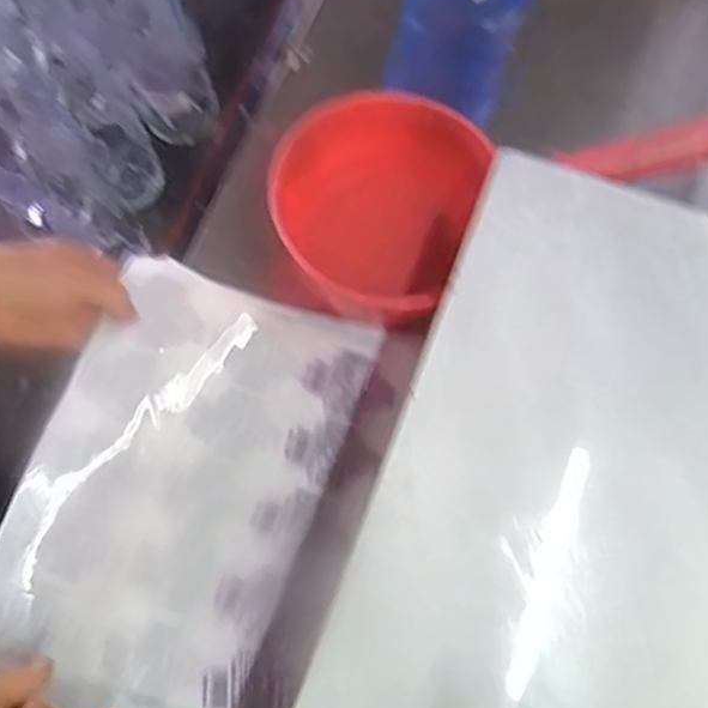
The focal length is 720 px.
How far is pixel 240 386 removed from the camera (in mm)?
556

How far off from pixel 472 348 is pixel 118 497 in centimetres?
27.4

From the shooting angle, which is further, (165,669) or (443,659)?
(165,669)

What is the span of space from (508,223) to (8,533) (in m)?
0.401

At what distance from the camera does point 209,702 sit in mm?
459

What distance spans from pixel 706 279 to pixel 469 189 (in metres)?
0.194

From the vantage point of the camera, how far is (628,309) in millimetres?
484

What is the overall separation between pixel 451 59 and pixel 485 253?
18.8 centimetres

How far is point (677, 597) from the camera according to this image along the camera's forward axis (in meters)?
0.408

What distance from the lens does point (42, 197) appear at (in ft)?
2.002

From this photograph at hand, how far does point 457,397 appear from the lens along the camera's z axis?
0.440 meters

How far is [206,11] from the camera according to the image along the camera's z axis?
2.613 feet

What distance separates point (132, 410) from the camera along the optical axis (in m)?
0.536

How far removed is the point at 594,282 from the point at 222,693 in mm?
376

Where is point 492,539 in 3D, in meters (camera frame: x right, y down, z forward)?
(0.080, 0.108, 0.402)

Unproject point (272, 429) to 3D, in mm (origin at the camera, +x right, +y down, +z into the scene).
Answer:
(-63, 60, 547)

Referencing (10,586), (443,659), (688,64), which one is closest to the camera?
(443,659)

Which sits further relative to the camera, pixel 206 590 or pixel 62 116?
pixel 62 116

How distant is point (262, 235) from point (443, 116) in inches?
7.28

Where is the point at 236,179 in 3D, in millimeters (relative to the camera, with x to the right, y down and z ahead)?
(-105, -152, 662)

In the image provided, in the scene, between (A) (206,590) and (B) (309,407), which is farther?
(B) (309,407)

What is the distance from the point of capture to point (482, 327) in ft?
1.535

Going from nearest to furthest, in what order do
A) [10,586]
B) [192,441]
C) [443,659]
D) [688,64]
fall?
[443,659] < [10,586] < [192,441] < [688,64]
